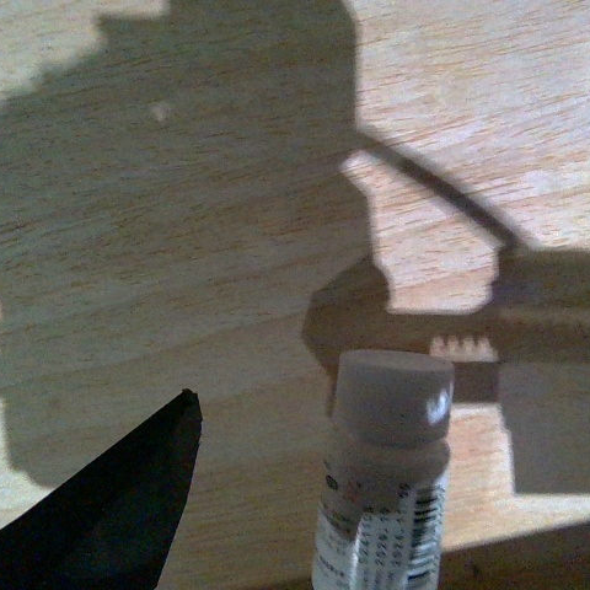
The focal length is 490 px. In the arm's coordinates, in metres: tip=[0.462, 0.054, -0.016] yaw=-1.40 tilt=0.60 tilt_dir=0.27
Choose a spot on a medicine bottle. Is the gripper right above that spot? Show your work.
Medicine bottle: pixel (386, 487)
Where the gripper would land: (395, 410)
Error right in the image ≈ -0.002 m
Error up in the image ≈ -0.015 m
Image right, in the arm's axes = (cos(yaw), sin(yaw)) = (cos(-1.40), sin(-1.40)) = (0.170, -0.985)
Image up, in the arm's axes = (-sin(yaw), cos(yaw)) = (0.985, 0.170)
Move = error right · image right + error up · image up = -0.002 · (0.170, -0.985) + (-0.015) · (0.985, 0.170) = (-0.015, -0.001) m
New position = tip + move = (0.462, 0.054) + (-0.015, -0.001) = (0.447, 0.053) m
Length of the move = √((-0.015)² + (-0.001)²) = 0.015 m
Lined up (within 0.02 m)? 0.015 < 0.02, so yes
